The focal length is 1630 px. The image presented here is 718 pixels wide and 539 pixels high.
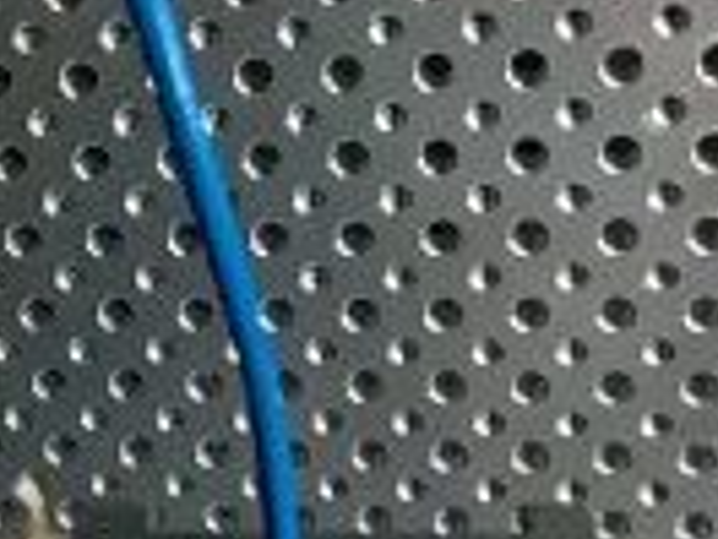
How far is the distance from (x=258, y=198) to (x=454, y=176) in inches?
1.80

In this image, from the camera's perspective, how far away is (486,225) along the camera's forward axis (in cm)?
37.7

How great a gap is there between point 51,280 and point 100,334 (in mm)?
18

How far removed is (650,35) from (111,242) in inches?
5.29

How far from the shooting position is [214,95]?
0.370 meters

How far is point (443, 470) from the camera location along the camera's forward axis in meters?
0.410

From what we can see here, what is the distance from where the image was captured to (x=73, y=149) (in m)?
0.379

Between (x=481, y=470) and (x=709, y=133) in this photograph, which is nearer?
(x=709, y=133)

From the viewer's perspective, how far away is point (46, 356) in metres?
0.406

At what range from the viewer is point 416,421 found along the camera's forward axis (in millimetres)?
406

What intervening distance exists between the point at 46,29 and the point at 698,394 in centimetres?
17.5

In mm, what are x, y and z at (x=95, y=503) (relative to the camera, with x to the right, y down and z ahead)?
(-69, 61, 425)

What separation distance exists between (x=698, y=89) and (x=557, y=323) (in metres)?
0.065

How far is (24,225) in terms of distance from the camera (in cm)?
39.0

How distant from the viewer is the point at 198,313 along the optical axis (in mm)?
400

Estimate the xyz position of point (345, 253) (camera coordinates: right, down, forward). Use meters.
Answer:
(-0.003, -0.004, 0.385)

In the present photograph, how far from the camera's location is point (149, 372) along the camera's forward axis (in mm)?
405

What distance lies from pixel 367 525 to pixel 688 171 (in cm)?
12.6

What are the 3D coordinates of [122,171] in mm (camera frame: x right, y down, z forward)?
(-55, -23, 380)

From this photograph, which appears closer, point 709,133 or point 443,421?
point 709,133
